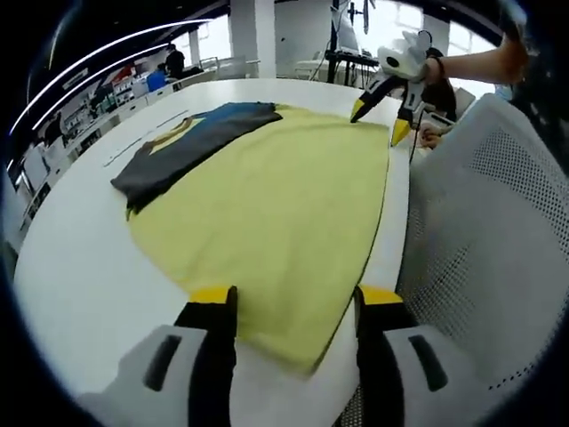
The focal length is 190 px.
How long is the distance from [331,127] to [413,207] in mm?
190

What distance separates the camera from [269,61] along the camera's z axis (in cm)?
332.0

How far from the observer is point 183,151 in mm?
244

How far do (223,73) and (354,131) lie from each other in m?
2.93

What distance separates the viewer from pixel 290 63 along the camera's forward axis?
3.68 metres

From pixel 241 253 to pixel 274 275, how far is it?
32 millimetres

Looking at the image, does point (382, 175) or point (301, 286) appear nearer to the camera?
point (301, 286)

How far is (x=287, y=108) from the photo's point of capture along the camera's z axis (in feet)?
1.15

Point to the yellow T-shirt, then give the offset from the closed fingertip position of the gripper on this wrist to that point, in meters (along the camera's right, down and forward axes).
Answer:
[276, 213], offset (-0.013, -0.047, 0.045)

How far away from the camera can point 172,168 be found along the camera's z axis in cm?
21.3

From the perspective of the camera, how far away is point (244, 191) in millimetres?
187

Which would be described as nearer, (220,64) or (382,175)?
(382,175)

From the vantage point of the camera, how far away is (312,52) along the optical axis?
329.0 centimetres

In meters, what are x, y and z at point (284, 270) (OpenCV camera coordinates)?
(-0.007, 0.044, 0.133)

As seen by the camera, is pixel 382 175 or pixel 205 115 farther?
pixel 205 115

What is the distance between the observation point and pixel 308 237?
0.502ft

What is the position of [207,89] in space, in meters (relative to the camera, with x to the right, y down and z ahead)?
(-0.374, -0.529, 0.636)

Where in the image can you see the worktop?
[80,267]

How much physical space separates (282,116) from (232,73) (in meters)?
2.77
